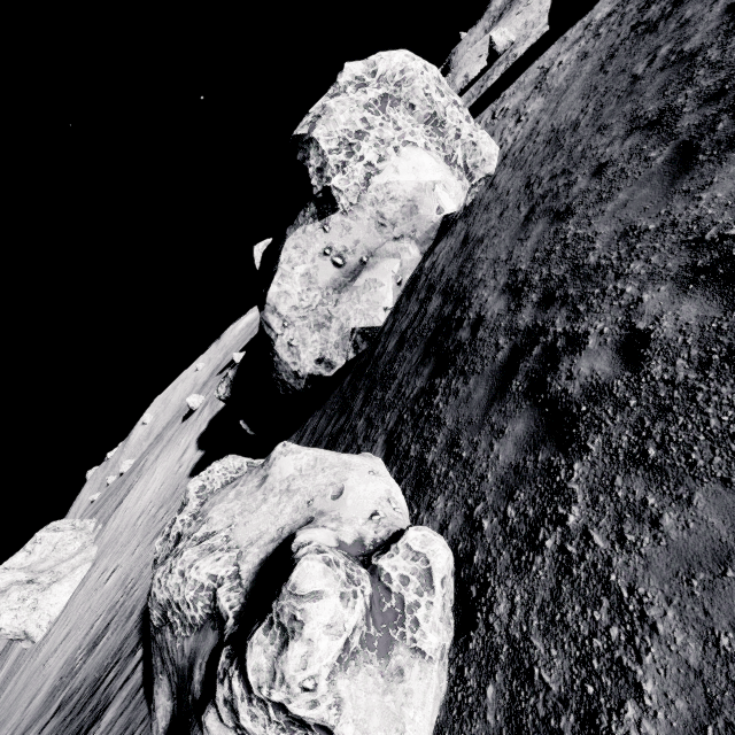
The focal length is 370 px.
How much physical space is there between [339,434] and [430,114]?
497 inches

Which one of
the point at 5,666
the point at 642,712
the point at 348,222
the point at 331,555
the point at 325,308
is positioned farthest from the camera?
the point at 5,666

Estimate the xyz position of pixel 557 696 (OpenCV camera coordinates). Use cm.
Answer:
(132, 229, 256)

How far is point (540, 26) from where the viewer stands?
2947 centimetres

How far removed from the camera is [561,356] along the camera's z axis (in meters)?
4.96

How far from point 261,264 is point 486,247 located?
12936 millimetres

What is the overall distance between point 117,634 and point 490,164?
30398 millimetres

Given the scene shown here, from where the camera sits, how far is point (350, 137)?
13.4 meters

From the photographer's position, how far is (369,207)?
1381 cm

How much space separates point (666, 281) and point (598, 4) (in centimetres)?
2715

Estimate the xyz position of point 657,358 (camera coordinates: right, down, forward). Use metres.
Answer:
(2.91, -0.09, 3.69)

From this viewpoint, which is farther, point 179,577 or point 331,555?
point 179,577

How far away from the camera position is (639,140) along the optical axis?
23.6 feet

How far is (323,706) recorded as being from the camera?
2.61 m

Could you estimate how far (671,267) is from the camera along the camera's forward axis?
434cm

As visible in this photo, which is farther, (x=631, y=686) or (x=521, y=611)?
(x=521, y=611)

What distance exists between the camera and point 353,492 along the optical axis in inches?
189

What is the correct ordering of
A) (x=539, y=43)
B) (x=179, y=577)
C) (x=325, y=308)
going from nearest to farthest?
1. (x=179, y=577)
2. (x=325, y=308)
3. (x=539, y=43)

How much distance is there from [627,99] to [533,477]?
34.0 ft

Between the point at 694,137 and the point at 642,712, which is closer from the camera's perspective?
the point at 642,712

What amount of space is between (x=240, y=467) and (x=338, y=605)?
527 centimetres

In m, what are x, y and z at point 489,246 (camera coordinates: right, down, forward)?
(3.57, -3.54, 10.73)

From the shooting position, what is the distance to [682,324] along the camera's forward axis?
3.70 meters
